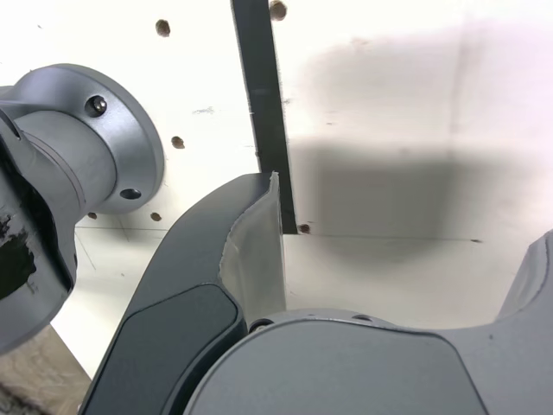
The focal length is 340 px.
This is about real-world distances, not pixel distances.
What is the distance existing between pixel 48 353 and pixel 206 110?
223.3 centimetres

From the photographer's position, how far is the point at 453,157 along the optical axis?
18.9 cm

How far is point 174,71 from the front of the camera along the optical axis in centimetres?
19.4

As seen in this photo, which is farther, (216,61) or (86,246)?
(86,246)

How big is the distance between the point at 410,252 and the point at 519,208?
0.069 meters

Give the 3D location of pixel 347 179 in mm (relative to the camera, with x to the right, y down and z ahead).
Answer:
(46, -18, 210)

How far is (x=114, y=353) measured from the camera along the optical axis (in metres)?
0.064

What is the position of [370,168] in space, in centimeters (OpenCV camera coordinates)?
(5.8, -2.4, 20.3)

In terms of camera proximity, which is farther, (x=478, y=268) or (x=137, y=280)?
(x=137, y=280)

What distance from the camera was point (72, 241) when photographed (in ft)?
0.618

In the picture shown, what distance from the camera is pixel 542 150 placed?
0.583 ft

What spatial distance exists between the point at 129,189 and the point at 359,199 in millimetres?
155

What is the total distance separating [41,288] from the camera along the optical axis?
0.558 ft

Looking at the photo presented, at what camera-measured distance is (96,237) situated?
288mm

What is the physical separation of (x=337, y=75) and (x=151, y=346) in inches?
6.29

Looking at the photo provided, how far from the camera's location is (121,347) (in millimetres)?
65

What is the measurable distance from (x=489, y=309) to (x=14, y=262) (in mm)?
296

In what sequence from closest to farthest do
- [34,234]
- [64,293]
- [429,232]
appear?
[34,234], [64,293], [429,232]

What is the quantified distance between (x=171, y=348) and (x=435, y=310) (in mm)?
246

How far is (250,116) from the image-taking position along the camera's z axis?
200 mm

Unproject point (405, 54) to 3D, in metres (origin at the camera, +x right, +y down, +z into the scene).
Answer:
(0.065, -0.076, 0.166)

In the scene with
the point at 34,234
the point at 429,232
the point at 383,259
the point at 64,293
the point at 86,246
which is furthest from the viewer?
the point at 86,246

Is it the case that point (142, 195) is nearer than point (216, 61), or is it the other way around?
point (216, 61)
